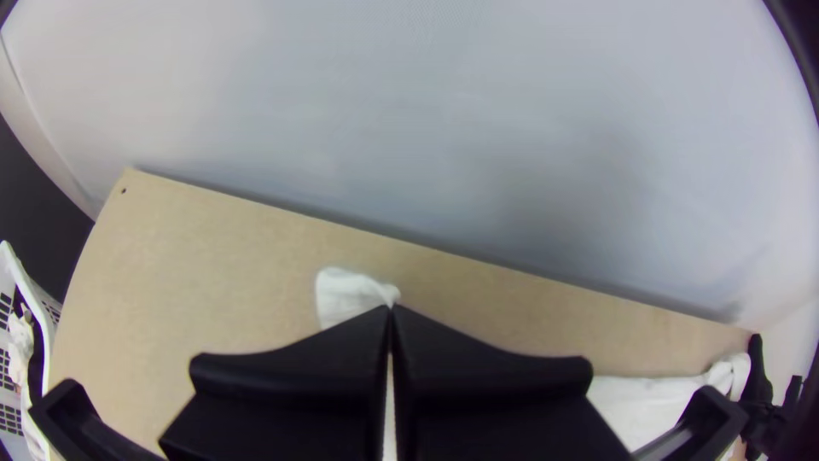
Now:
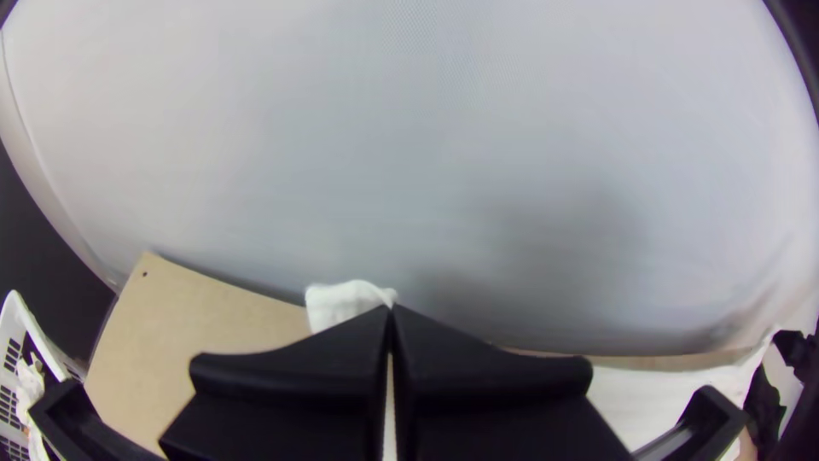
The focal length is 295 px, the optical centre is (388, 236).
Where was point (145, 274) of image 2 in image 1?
[124, 191]
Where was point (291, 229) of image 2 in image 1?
[279, 116]
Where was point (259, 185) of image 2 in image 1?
[246, 63]
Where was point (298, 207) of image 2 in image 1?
[288, 86]
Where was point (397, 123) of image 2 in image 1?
out of view
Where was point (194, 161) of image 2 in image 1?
[176, 48]
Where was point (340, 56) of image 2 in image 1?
out of view
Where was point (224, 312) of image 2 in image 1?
[202, 221]
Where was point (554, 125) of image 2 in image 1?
[591, 0]
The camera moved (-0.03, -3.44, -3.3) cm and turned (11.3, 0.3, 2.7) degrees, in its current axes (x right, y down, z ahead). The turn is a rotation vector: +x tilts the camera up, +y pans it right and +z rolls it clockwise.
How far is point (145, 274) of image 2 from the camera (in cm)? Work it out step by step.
In image 1: (124, 191)
Lens distortion: too large to triangulate
Estimated depth ≈ 24.5 cm
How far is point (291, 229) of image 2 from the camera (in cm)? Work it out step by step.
In image 1: (279, 116)
Lens distortion: too large to triangulate
Estimated depth ≈ 21.6 cm
